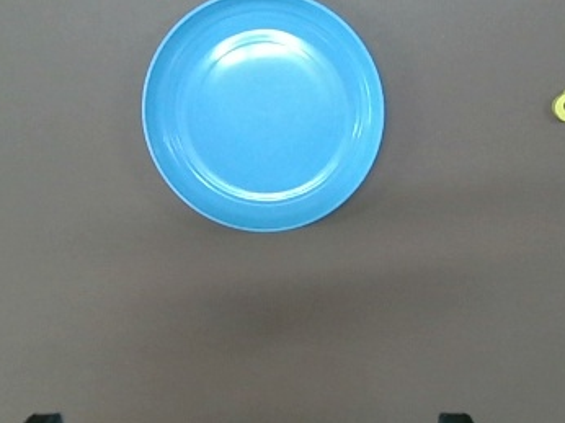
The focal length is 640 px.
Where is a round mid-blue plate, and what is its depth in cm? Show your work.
Pixel: (263, 103)
Opposite edges: (142, 111), (382, 111)
Apparent size = 382 - 142 = 240 px
Actual size ≈ 19.6 cm
Depth = focal length · actual size / apparent size = 640 · 19.6 / 240 = 52.3 cm
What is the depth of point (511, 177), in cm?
54.4
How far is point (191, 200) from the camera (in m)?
0.53
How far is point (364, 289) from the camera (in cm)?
56.5
